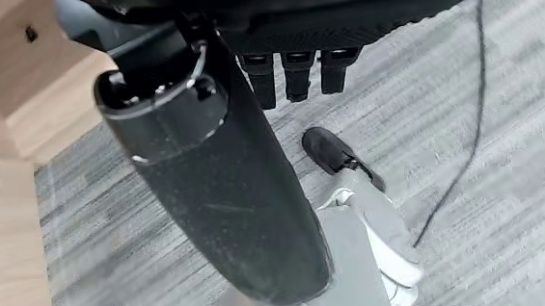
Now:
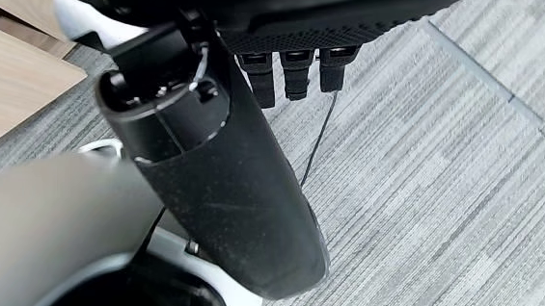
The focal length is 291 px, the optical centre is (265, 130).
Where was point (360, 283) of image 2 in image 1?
out of view
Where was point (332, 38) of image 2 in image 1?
on the gripper
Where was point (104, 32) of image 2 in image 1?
on the gripper
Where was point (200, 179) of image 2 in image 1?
on the gripper
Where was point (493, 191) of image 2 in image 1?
out of view
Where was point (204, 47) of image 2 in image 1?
on the gripper
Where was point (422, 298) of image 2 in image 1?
out of view
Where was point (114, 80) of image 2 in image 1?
on the gripper
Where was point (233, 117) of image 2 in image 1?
on the gripper
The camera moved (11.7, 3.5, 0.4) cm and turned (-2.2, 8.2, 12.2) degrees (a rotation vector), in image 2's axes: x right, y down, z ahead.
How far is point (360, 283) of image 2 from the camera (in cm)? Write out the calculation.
In image 1: out of view, so can't triangulate
Depth ≈ 52.8 cm
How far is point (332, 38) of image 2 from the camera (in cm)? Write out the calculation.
In image 1: it moves with the camera, so can't triangulate
Depth ≈ 6.9 cm
